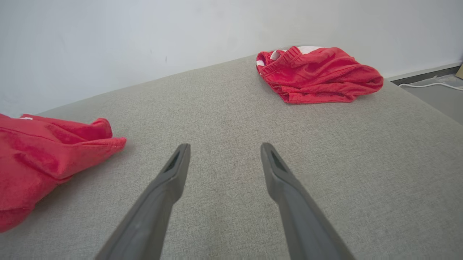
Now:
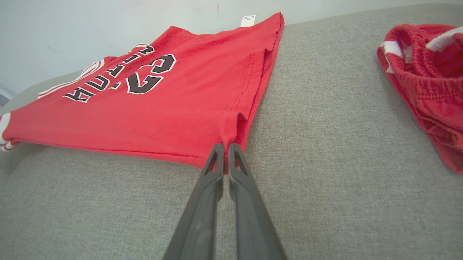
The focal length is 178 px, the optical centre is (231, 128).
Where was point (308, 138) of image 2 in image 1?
[223, 106]
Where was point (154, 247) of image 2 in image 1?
[138, 173]
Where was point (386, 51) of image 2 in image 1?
[257, 65]
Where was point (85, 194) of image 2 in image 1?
hidden
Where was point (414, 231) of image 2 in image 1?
[273, 127]
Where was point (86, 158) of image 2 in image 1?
hidden
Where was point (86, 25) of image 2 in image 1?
[48, 75]
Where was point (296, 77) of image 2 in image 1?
[217, 84]
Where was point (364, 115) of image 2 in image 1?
[250, 93]
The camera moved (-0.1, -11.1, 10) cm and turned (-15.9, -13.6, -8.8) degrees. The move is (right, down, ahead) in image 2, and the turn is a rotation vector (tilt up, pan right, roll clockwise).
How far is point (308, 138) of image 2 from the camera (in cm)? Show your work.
Same point in image 1: (223, 106)
Lens distortion: small
Without the rotation = (223, 106) rotated by (15.9, 13.6, 8.8) degrees = (275, 54)
Disparity in y = 54 - 138 = -84 px
Pixels from centre = 54 - 128 = -74 px
Depth = (focal length * move down - pixels from centre * move ahead) / disparity = (178 * (-11.1) - (-74) * 10) / (-84) = (-1975.8 - (-740)) / (-84) = -1235.8 / (-84) = 14.7 cm
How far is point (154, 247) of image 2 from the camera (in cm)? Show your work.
Same point in image 1: (138, 173)
Lens distortion: small
Without the rotation = (138, 173) rotated by (15.9, 13.6, 8.8) degrees = (186, 111)
Disparity in y = 111 - 247 = -136 px
Pixels from centre = 111 - 128 = -17 px
Depth = (focal length * move down - pixels from centre * move ahead) / disparity = (178 * (-11.1) - (-17) * 10) / (-136) = (-1975.8 - (-170)) / (-136) = -1805.8 / (-136) = 13.3 cm
